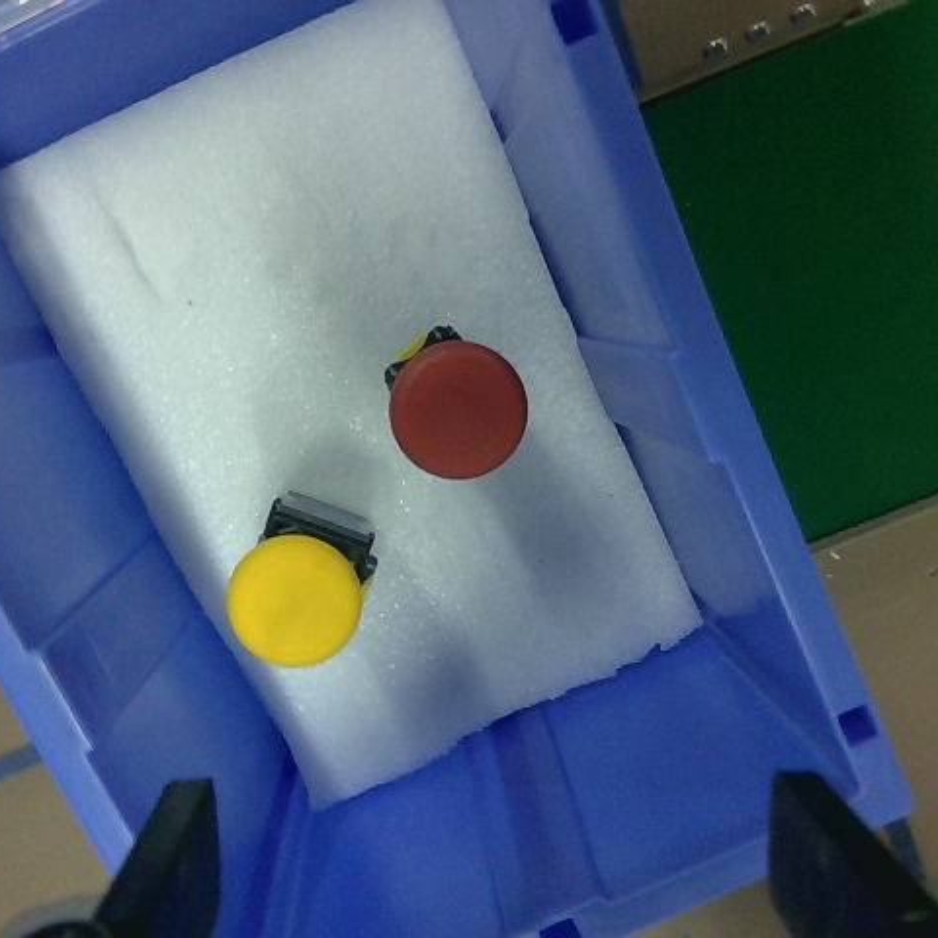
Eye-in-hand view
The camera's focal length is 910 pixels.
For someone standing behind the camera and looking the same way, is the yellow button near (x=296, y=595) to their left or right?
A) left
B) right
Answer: A
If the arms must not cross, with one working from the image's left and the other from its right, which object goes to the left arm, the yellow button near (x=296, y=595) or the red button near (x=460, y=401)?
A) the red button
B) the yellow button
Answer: B
